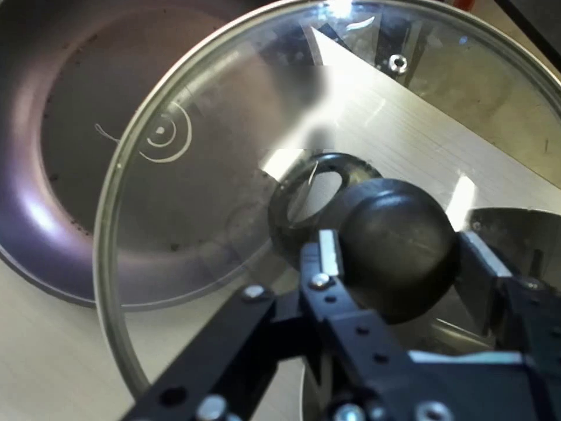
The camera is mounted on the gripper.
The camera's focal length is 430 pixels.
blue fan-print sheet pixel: not in the image
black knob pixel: (x=398, y=252)
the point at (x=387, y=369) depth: 8.3cm
